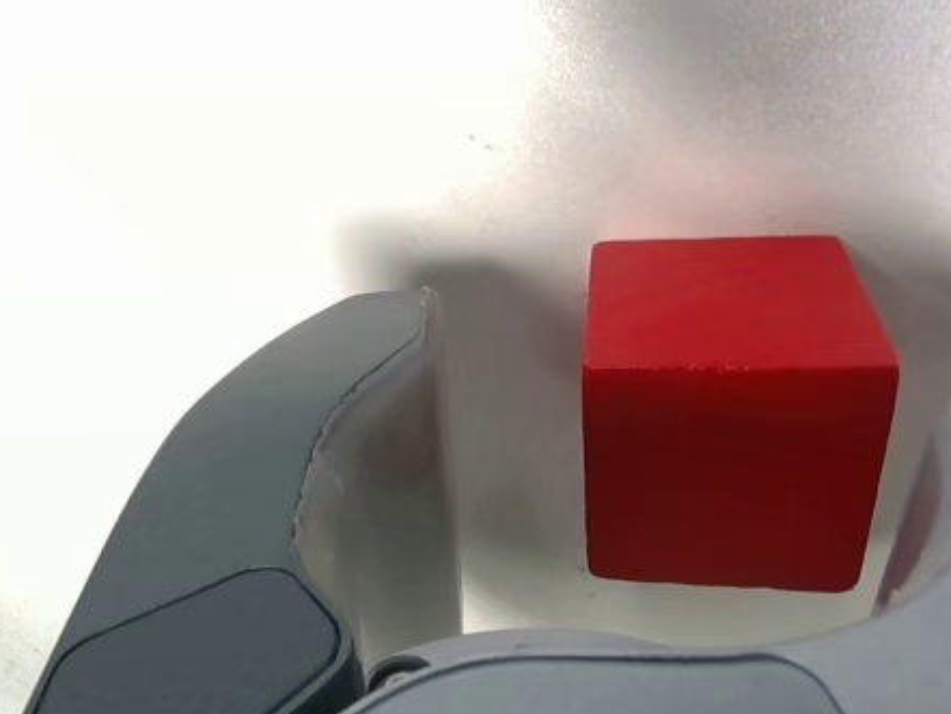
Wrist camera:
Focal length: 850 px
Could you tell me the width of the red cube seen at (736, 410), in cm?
3.9cm.
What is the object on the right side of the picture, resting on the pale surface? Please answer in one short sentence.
It is a plain red cube.
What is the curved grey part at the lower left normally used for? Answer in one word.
Gripping
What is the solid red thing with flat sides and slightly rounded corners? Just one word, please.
Cube
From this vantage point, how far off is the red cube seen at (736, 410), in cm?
11.1cm.
